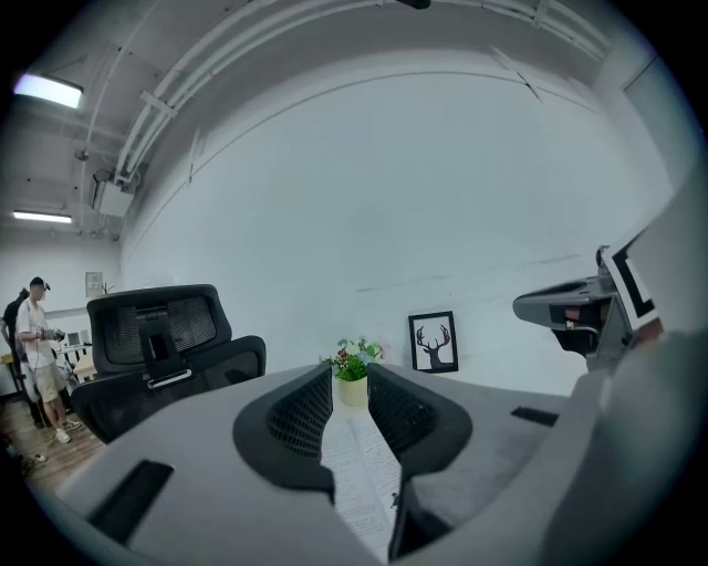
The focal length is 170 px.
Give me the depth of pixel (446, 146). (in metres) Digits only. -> 0.513
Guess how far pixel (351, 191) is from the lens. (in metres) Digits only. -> 0.614
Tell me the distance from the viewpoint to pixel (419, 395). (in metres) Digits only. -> 0.066
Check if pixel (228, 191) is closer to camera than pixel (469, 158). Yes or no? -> no
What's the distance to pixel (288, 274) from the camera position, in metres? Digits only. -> 0.690
